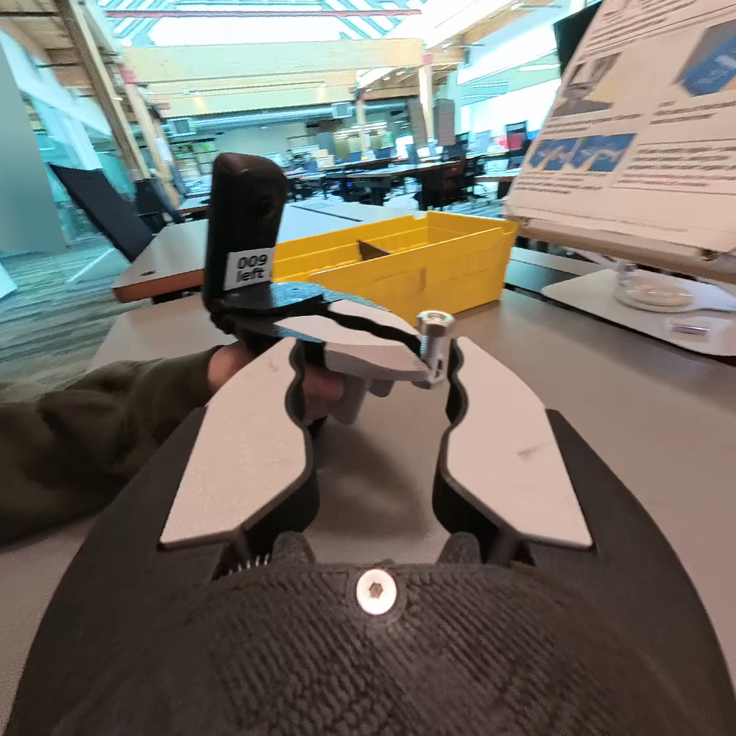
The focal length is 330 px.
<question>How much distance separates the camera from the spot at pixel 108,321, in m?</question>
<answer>2.935 meters.</answer>
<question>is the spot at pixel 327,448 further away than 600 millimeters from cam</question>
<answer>No.</answer>
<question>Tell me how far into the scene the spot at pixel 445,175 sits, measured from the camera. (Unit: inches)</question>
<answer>128.7 inches.</answer>
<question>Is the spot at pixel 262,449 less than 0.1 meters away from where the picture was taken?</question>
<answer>Yes.</answer>
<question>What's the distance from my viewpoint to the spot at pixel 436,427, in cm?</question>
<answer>27.4 centimeters.</answer>
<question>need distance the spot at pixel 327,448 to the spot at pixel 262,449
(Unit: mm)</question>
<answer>198 millimeters.</answer>
